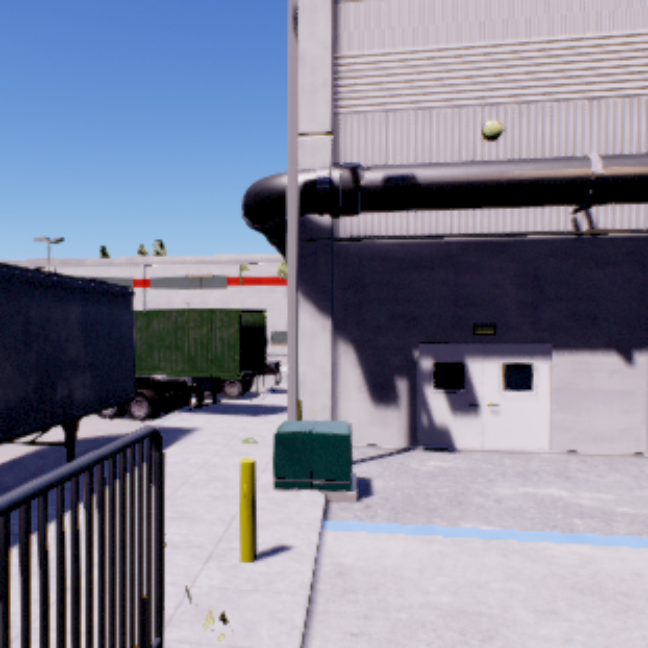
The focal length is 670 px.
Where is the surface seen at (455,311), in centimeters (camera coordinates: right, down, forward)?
(296, -25, 1649)

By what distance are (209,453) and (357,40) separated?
10.4 m

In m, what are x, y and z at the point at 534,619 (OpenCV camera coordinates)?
(2.00, 2.92, 6.83)

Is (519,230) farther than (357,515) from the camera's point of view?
Yes

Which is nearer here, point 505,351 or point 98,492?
point 98,492

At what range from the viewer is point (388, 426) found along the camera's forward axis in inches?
650

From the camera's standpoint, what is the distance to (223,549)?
8149 millimetres

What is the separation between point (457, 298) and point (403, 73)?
5521 millimetres

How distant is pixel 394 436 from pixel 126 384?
6.65m

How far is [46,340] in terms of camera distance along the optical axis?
11.4 metres

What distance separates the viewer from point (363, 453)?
1573 cm

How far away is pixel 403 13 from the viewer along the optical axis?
54.4 ft

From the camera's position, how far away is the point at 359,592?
23.8 feet

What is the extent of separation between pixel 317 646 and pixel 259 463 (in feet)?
25.1

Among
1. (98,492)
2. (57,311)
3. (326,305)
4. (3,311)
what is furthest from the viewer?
(326,305)

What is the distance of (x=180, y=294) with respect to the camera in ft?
243

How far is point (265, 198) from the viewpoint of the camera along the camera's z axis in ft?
51.0

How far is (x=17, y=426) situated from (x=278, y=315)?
63.4 meters

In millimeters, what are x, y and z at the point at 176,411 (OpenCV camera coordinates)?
(-4970, 2918, 21370)

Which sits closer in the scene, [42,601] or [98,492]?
[42,601]

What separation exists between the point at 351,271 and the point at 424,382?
126 inches

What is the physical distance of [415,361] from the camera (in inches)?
650

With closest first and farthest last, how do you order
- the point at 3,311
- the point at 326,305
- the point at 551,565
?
the point at 551,565 → the point at 3,311 → the point at 326,305
